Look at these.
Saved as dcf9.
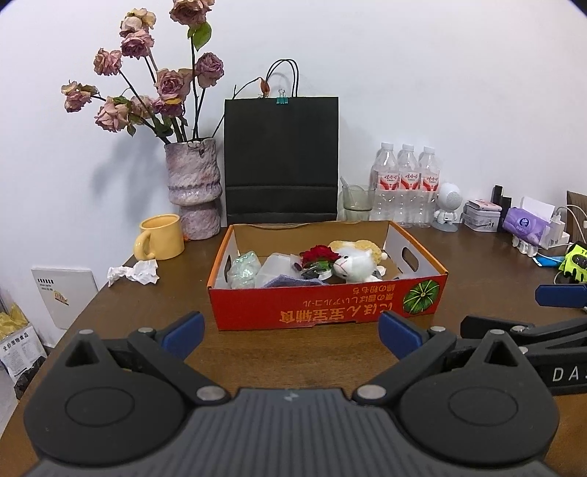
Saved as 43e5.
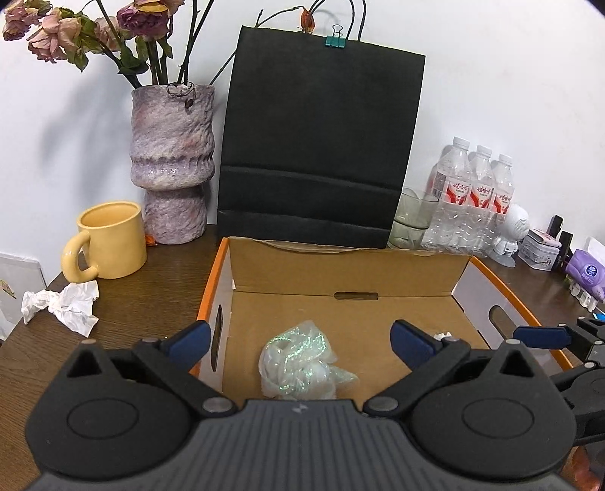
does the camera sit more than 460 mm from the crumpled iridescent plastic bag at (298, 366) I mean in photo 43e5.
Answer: No
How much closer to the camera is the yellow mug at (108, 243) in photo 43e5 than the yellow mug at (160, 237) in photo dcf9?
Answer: 242 mm
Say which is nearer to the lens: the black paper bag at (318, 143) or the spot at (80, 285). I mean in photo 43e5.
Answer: The spot at (80, 285)
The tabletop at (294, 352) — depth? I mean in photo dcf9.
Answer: 323 mm
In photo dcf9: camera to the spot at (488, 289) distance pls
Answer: 422 mm
